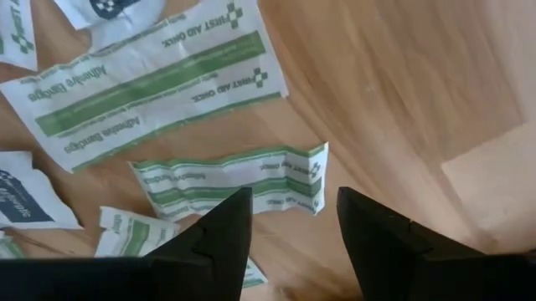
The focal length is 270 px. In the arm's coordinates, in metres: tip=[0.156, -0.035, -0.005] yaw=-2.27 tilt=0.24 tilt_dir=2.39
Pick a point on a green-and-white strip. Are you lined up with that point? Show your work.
Green-and-white strip: pixel (193, 70)
Spot straight below the gripper: (298, 174)
Offset right in the picture ≈ -0.038 m
Offset up in the picture ≈ 0.048 m
Picture right, in the arm's axes = (cos(yaw), sin(yaw)) = (cos(-2.27), sin(-2.27)) = (-0.644, -0.765)
Picture up, in the arm's axes = (-sin(yaw), cos(yaw)) = (0.765, -0.644)
Move = offset right · picture right + offset up · picture up = -0.038 · (-0.644, -0.765) + 0.048 · (0.765, -0.644) = (0.061, -0.002) m
New position = tip + move = (0.156, -0.035) + (0.061, -0.002) = (0.217, -0.037) m
Distance to move = √(0.061² + (-0.002)²) = 0.061 m
Lined up (within 0.02 m)? 0.061 ≥ 0.02, so no
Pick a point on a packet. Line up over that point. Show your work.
Packet: pixel (34, 209)
Spot straight below the gripper: (298, 174)
Offset right in the picture ≈ -0.127 m
Offset up in the picture ≈ -0.019 m
Picture right, in the arm's axes = (cos(yaw), sin(yaw)) = (cos(-2.27), sin(-2.27)) = (-0.644, -0.765)
Picture up, in the arm's axes = (-sin(yaw), cos(yaw)) = (0.765, -0.644)
Move = offset right · picture right + offset up · picture up = -0.127 · (-0.644, -0.765) + (-0.019) · (0.765, -0.644) = (0.067, 0.109) m
New position = tip + move = (0.156, -0.035) + (0.067, 0.109) = (0.223, 0.074) m
Distance to move = √(0.067² + 0.109²) = 0.128 m
Lined up already (within 0.02 m)? 0.128 ≥ 0.02, so no
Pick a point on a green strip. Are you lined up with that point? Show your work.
Green strip: pixel (243, 48)
Spot straight below the gripper: (298, 174)
Offset right in the picture ≈ -0.021 m
Offset up in the picture ≈ 0.054 m
Picture right, in the arm's axes = (cos(yaw), sin(yaw)) = (cos(-2.27), sin(-2.27)) = (-0.644, -0.765)
Picture up, in the arm's axes = (-sin(yaw), cos(yaw)) = (0.765, -0.644)
Move = offset right · picture right + offset up · picture up = -0.021 · (-0.644, -0.765) + 0.054 · (0.765, -0.644) = (0.055, -0.019) m
New position = tip + move = (0.156, -0.035) + (0.055, -0.019) = (0.211, -0.054) m
Distance to move = √(0.055² + (-0.019)²) = 0.058 m
Lined up (within 0.02 m)? 0.058 ≥ 0.02, so no
